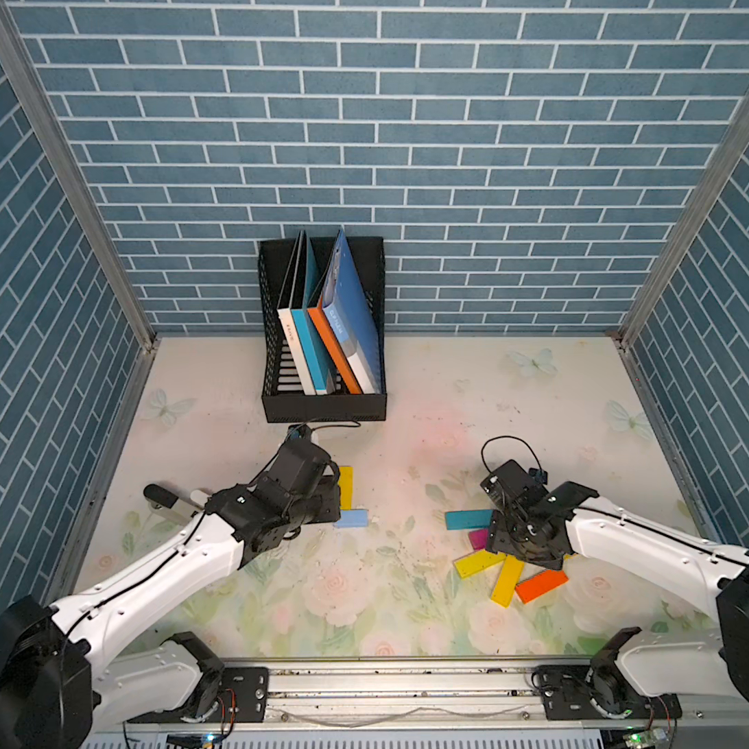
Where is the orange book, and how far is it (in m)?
(320, 319), 0.878 m
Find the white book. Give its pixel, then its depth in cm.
(288, 319), 86.0 cm
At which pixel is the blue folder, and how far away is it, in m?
(350, 313), 1.045 m
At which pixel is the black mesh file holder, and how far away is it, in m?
(282, 394), 1.097 m
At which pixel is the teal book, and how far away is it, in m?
(311, 337), 0.898 m
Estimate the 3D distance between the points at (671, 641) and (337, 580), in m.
0.49
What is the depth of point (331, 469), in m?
0.66
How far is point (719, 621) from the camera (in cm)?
44.8
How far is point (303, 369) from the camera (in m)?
0.95
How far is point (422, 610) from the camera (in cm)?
83.7
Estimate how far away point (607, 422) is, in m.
1.09
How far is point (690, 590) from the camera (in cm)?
48.6
